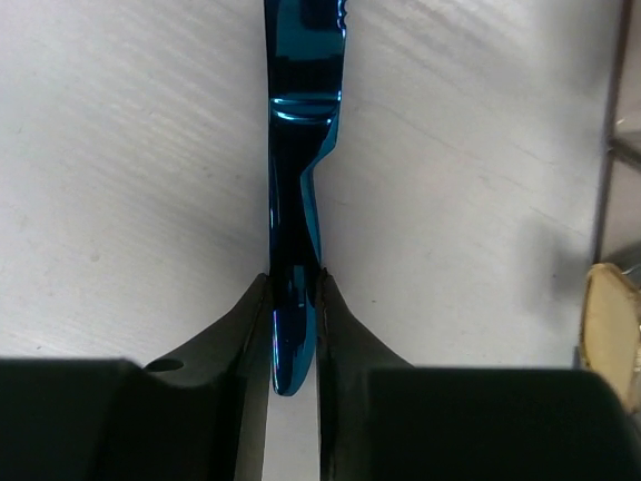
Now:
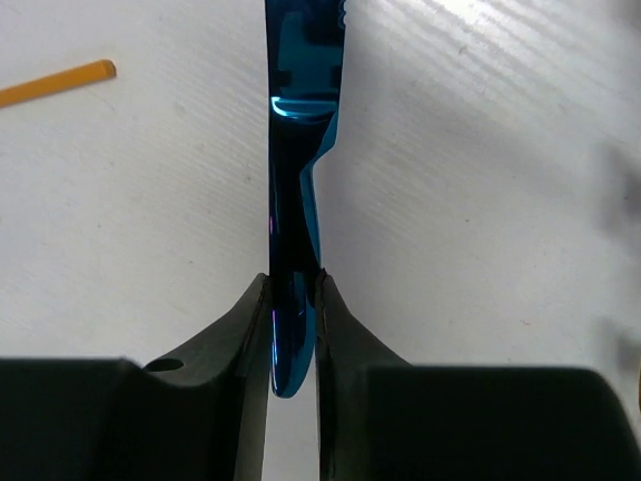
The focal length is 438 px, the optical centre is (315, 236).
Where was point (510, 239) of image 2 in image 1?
[423, 319]
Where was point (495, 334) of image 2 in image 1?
hidden
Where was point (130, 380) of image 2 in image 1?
on the gripper
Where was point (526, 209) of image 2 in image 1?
[442, 289]
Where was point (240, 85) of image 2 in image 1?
[61, 142]
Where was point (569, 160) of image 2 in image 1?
[492, 237]
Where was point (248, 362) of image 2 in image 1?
on the gripper
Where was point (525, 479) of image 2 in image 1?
on the gripper
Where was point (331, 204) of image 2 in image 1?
[205, 284]
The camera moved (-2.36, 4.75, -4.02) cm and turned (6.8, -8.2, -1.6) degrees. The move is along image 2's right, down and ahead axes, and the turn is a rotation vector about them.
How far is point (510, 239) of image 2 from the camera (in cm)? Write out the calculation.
Same point in image 1: (423, 319)
Lens distortion: small
Without the rotation = (423, 319) rotated by (-6.8, 8.2, 1.6) degrees = (494, 384)
Disparity in y = 384 − 239 = 145 px
Pixels from centre = 384 − 236 = 148 px
Depth = (focal length × move down − pixels from centre × move ahead) ÷ disparity = (438 × 4.75 − 148 × (-4.02)) ÷ 145 = (2080.5 − (-594.96)) ÷ 145 = 2675.46 ÷ 145 = 18.5 cm
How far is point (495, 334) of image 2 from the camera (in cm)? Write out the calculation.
Same point in image 1: hidden, so can't triangulate
Estimated depth ≈ 20.4 cm
